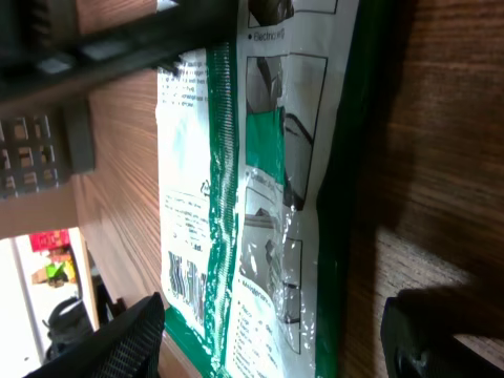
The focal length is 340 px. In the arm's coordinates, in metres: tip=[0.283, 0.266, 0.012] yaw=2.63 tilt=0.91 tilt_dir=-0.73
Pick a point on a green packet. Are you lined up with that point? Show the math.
Green packet: pixel (227, 236)
Spot straight below the gripper: (314, 293)
Error right in the image ≈ -0.061 m
Error up in the image ≈ -0.002 m
Image right, in the arm's axes = (cos(yaw), sin(yaw)) = (cos(2.63), sin(2.63)) = (-0.872, 0.490)
Image up, in the arm's axes = (-sin(yaw), cos(yaw)) = (-0.490, -0.872)
Move = error right · image right + error up · image up = -0.061 · (-0.872, 0.490) + (-0.002) · (-0.490, -0.872) = (0.054, -0.028) m
Goal = tip + move = (0.283, 0.266) + (0.054, -0.028) = (0.337, 0.238) m
Distance to move = √(0.054² + (-0.028)²) = 0.061 m
Lined up (within 0.02 m)? 0.061 ≥ 0.02, so no
